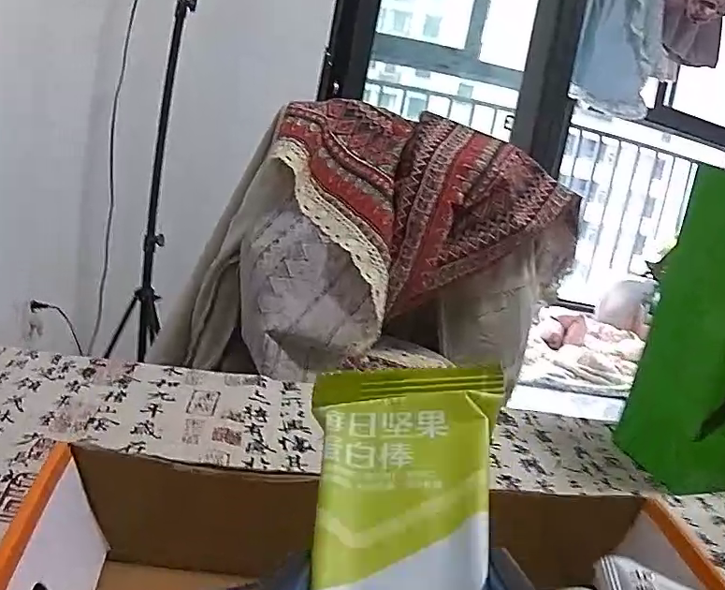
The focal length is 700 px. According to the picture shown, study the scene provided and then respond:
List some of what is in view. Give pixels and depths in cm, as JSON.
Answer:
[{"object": "green-and-white snack bar", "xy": [402, 566], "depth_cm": 13.1}]

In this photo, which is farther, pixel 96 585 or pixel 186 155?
pixel 186 155

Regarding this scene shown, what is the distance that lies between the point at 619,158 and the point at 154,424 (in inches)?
138.26

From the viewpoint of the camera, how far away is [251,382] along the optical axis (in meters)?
0.598

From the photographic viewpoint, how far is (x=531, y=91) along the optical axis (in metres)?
1.916

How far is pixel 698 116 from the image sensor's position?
3.516 meters

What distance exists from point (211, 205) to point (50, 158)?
422 mm

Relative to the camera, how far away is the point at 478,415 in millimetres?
166

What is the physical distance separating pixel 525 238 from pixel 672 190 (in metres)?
2.975

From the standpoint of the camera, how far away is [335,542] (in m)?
0.137

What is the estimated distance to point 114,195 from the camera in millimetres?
1624

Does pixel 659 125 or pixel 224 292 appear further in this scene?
pixel 659 125

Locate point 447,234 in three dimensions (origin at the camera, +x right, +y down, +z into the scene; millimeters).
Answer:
(130, -94, 1072)

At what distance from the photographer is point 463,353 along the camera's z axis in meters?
1.235

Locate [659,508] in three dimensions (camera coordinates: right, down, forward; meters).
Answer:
(0.166, 0.115, 0.351)

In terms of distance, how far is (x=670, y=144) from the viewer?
3.568 meters

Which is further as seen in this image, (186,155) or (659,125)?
(659,125)

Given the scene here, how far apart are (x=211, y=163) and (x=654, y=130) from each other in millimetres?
2759
